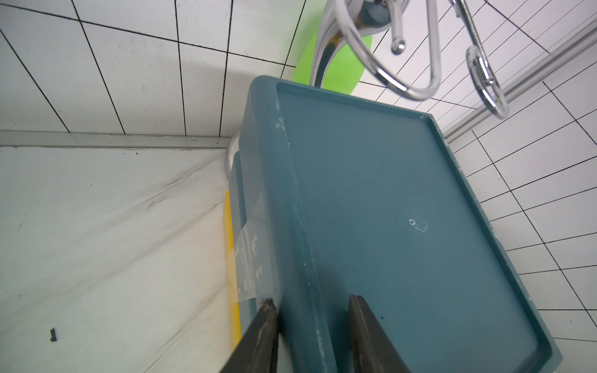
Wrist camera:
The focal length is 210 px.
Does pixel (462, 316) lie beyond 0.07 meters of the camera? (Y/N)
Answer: Y
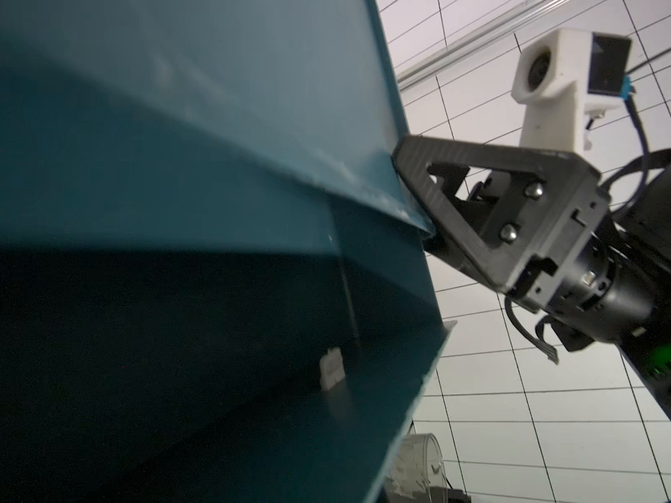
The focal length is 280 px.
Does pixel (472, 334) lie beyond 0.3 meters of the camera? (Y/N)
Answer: Y
